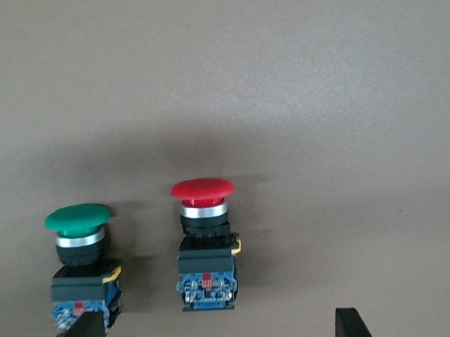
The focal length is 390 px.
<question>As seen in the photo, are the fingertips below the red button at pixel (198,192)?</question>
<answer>Yes.</answer>
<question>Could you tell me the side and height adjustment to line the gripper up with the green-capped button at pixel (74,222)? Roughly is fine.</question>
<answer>Adjust 9 cm to the left and 2 cm up.</answer>
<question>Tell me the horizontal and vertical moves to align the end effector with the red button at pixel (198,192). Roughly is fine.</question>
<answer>Just 2 cm to the left and 4 cm up.</answer>
